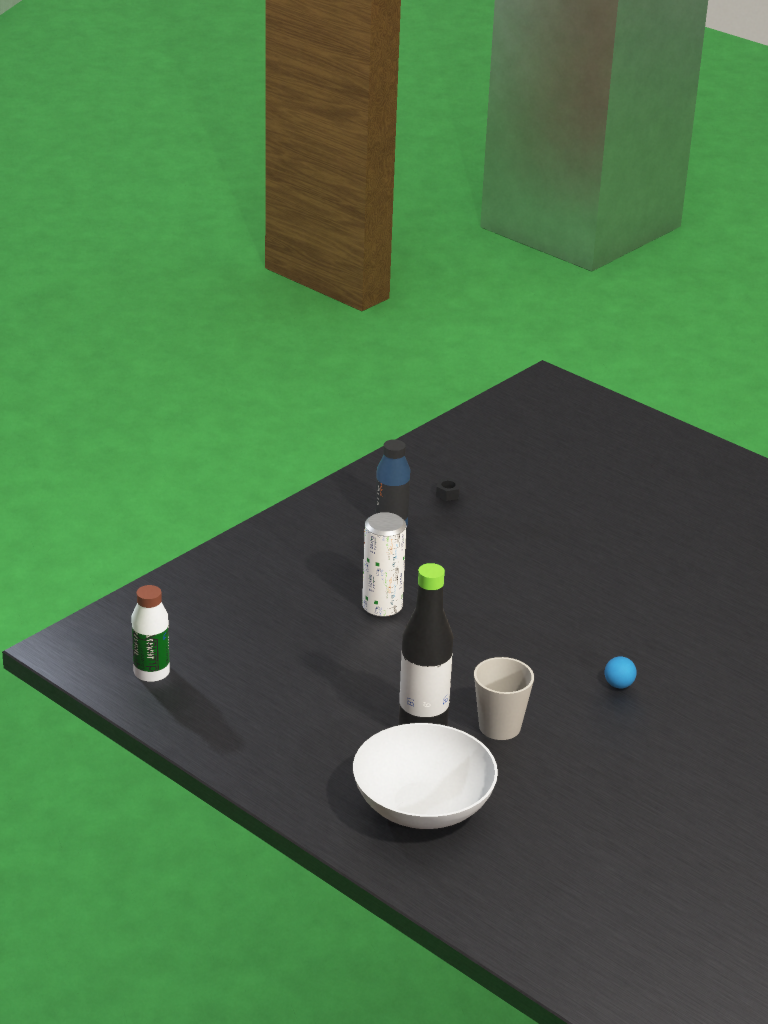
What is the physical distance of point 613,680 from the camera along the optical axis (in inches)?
100.14

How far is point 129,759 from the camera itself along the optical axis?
3821 millimetres

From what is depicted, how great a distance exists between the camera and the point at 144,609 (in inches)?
98.21

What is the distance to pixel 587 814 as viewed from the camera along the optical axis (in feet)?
7.74

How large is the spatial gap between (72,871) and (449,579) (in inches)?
45.54

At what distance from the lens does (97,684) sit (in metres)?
2.54

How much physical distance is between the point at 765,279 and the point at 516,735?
340.4 centimetres

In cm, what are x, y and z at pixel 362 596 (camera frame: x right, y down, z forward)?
(-2.8, 11.1, 268.5)

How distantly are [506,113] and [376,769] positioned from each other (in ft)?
11.62

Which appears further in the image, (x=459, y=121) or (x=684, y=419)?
(x=459, y=121)

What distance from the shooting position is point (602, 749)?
96.86 inches

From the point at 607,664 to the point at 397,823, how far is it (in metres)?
0.40

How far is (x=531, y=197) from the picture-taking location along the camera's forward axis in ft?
18.62

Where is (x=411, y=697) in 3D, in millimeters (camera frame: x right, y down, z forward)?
(33, 220, 2428)

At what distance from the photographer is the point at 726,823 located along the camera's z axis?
2.35m

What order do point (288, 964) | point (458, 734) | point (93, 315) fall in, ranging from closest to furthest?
point (458, 734), point (288, 964), point (93, 315)

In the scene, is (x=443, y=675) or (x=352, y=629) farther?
(x=352, y=629)
